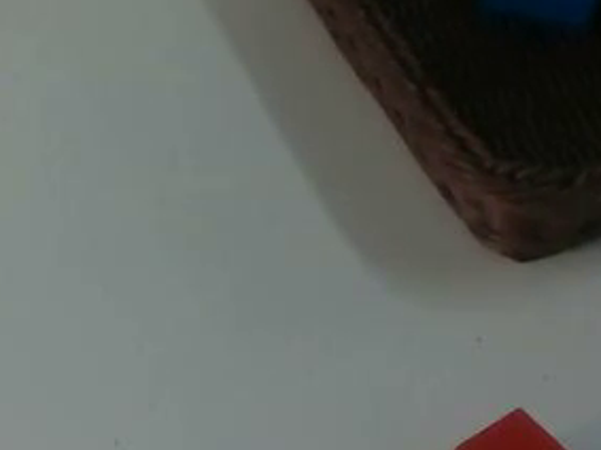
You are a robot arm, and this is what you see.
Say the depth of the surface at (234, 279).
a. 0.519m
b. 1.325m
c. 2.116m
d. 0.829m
a.
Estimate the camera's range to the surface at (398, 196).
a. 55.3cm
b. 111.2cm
a.
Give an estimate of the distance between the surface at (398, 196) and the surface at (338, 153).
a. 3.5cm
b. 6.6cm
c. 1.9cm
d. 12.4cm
a.
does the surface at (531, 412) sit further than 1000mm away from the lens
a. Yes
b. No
b.
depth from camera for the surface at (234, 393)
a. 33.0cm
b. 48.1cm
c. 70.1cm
b.
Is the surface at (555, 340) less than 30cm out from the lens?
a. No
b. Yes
a.
